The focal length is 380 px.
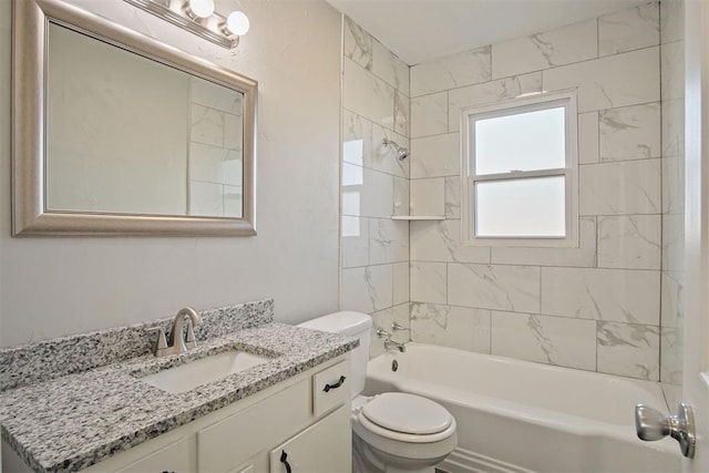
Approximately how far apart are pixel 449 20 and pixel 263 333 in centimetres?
213

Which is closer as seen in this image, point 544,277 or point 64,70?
point 64,70

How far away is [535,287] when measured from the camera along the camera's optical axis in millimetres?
2506

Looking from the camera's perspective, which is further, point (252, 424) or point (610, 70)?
point (610, 70)

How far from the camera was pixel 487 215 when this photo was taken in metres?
2.75

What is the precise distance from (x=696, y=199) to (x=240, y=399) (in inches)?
41.4

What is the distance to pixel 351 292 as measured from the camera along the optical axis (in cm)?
234

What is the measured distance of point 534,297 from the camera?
2510 mm

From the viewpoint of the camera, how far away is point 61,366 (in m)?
1.07

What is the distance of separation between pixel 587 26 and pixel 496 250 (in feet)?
4.93

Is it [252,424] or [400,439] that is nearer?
[252,424]

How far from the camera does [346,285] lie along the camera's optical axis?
7.52 feet

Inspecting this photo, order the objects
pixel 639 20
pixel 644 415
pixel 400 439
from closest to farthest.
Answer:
pixel 644 415 < pixel 400 439 < pixel 639 20

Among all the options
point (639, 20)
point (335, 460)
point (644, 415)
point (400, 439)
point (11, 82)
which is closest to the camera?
point (644, 415)

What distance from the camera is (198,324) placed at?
125 centimetres

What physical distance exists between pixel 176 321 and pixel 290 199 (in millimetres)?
824

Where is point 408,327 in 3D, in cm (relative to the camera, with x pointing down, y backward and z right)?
(71, -296, 42)

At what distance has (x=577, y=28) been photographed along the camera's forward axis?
93.0 inches

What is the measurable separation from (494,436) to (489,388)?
714mm

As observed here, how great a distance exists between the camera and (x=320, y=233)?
210 cm

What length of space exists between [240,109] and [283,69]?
380 mm

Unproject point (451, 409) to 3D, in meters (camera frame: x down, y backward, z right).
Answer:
(0.89, -1.94, 0.50)

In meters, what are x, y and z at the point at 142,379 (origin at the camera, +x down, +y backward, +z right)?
(0.43, -1.14, -0.64)
